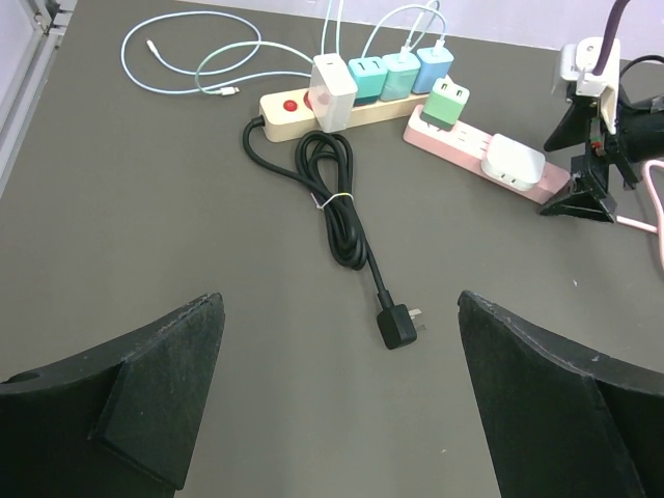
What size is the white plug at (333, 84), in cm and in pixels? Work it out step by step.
Actual size ≈ 7.7 cm
Edges: (333, 54), (333, 132)
Apparent size = 132 − 54 = 78 px
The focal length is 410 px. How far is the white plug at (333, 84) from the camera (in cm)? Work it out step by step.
Distance from the camera = focal length × actual size / apparent size = 410 × 7.7 / 78 = 40.5 cm
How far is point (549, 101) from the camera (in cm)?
57.5
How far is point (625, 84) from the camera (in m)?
0.624
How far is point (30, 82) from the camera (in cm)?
47.3
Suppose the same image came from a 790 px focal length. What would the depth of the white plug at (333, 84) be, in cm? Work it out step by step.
Distance from the camera = focal length × actual size / apparent size = 790 × 7.7 / 78 = 78.0 cm
